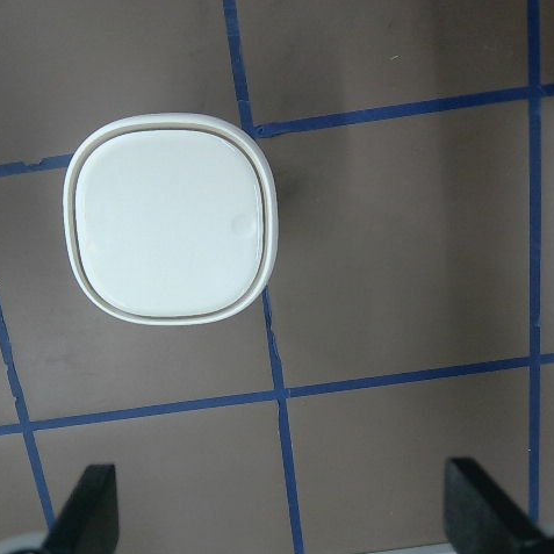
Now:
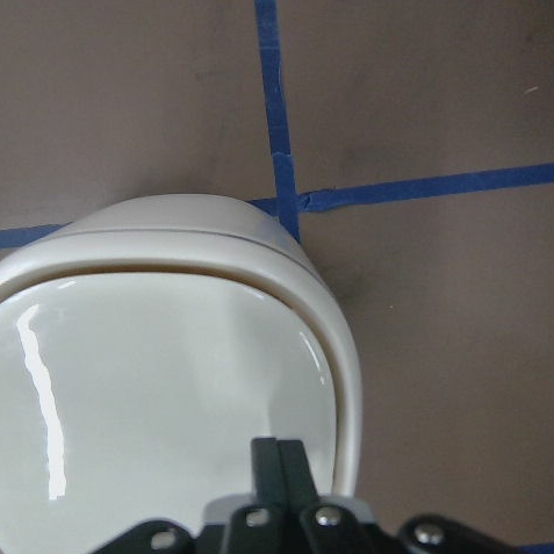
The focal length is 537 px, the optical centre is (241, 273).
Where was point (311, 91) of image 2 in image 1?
[260, 61]
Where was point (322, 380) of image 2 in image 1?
[254, 186]
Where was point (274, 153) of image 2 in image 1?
[239, 100]
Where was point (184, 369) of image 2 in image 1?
[186, 180]
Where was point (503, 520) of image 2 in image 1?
[403, 352]
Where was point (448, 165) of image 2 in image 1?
[347, 106]
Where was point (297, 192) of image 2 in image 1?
[254, 124]
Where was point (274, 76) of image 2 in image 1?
[237, 52]
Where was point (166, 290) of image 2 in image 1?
[177, 139]
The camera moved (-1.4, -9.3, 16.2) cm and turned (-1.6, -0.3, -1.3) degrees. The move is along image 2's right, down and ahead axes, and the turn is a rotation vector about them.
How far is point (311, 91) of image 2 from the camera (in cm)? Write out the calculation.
Same point in image 1: (260, 61)
Lens distortion: small
Corrected for the turn = (260, 61) rotated by (1.6, 0.3, 1.3) degrees = (268, 44)
Shift in y = 44 − 91 = -47 px
Pixels from centre = 44 − 273 = -229 px
Depth = (focal length × move down − pixels from centre × move ahead) ÷ shift = (537 × (-9.3) − (-229) × 16.2) ÷ (-47) = (-4994.1 − (-3709.8)) ÷ (-47) = -1284.3 ÷ (-47) = 27.3 cm
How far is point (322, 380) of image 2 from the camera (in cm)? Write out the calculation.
Same point in image 1: (254, 186)
Lens distortion: small
Corrected for the turn = (254, 186) rotated by (1.6, 0.3, 1.3) degrees = (259, 171)
Shift in y = 171 − 380 = -209 px
Pixels from centre = 171 − 273 = -102 px
Depth = (focal length × move down − pixels from centre × move ahead) ÷ shift = (537 × (-9.3) − (-102) × 16.2) ÷ (-209) = (-4994.1 − (-1652.4)) ÷ (-209) = -3341.7 ÷ (-209) = 16.0 cm
